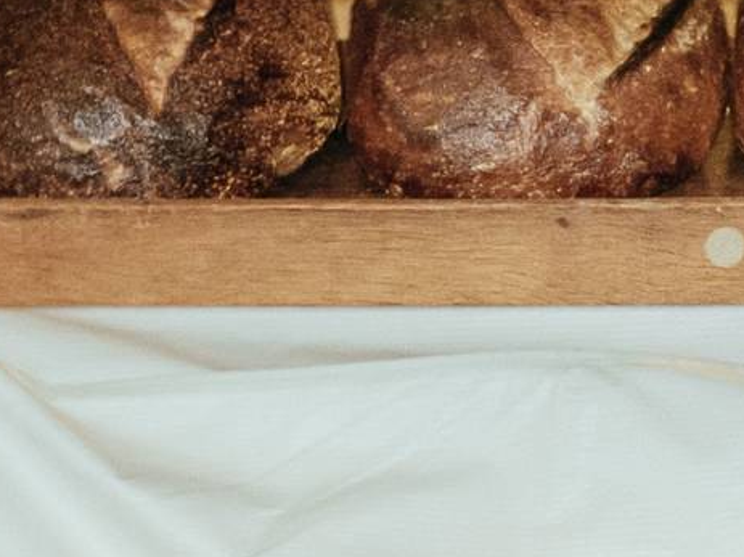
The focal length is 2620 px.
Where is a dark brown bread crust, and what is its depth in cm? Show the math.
Position in the image: (532, 56)
Endpoints: (351, 60), (723, 56)
Span in pixels = sqrt((723 - 351)^2 + (60 - 56)^2) = 372 px
Real span: about 23.0 cm
Depth = focal length * real span / span in pixels = 2620 * 23.0 / 372 = 162.0 cm
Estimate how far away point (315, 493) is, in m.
1.880
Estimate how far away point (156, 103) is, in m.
1.610
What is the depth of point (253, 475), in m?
1.875
